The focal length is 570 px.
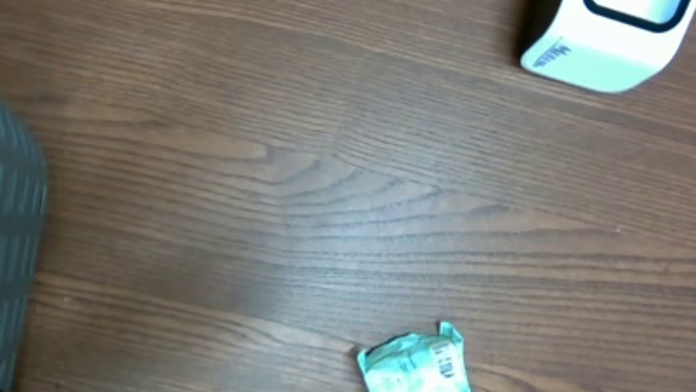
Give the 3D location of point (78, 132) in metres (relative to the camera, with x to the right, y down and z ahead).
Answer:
(-0.190, -0.045, 0.381)

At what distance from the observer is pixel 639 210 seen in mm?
463

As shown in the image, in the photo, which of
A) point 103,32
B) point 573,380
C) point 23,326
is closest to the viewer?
point 23,326

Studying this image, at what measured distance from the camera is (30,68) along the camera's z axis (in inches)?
14.89

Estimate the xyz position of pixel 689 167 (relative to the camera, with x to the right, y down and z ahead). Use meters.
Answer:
(0.269, -0.022, 0.475)

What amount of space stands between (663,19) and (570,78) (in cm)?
6.9

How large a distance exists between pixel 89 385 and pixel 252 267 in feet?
0.458

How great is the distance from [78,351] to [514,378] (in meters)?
0.318

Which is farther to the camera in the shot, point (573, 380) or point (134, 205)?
point (573, 380)

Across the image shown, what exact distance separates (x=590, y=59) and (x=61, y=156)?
37.6 centimetres

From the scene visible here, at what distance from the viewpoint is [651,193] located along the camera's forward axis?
467 mm

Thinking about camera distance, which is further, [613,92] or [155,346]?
[613,92]

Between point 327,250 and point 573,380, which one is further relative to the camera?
point 573,380

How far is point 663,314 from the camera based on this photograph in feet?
1.509

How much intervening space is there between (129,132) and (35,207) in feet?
0.284

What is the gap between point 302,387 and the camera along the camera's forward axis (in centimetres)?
39.7

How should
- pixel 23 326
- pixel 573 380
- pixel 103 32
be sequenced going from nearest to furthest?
pixel 23 326 → pixel 103 32 → pixel 573 380

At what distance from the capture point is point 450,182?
43.3 cm

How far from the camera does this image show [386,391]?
387mm

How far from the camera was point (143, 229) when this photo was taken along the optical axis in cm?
38.4

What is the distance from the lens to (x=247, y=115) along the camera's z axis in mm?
407

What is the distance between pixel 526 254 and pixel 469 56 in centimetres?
15.6

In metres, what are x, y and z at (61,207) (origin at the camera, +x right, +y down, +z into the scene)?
(-0.200, 0.008, 0.374)
